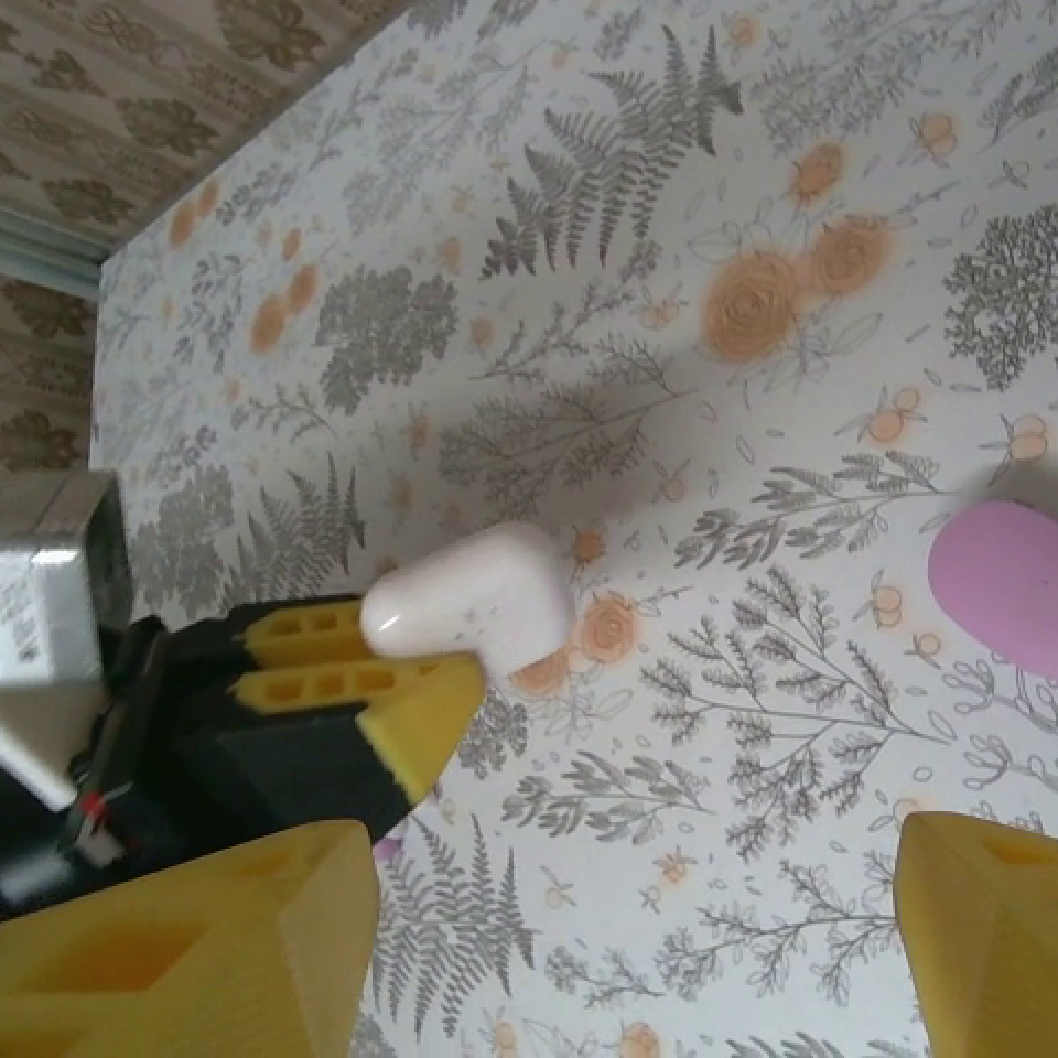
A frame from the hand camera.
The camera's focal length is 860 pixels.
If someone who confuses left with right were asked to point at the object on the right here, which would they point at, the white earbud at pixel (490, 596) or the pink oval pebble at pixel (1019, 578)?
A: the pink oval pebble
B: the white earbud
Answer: B: the white earbud
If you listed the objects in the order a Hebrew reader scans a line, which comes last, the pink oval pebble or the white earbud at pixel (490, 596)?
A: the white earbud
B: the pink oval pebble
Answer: A: the white earbud
